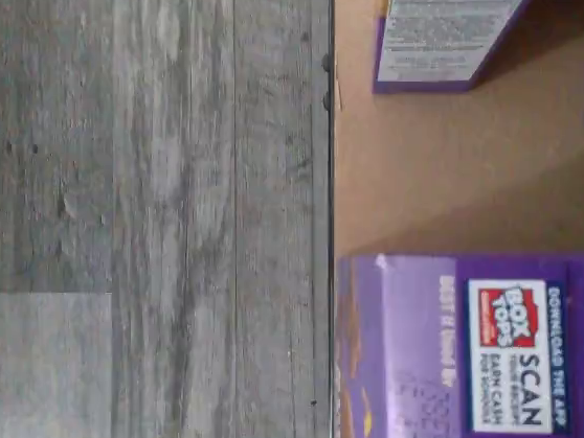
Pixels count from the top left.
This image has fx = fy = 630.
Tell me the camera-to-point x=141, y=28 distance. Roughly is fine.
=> 40 cm
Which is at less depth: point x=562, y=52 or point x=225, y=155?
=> point x=562, y=52
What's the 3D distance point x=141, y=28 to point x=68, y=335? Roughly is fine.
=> 19 cm
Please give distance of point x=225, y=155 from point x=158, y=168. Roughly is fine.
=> 4 cm
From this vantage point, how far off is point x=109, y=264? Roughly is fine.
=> 39 cm
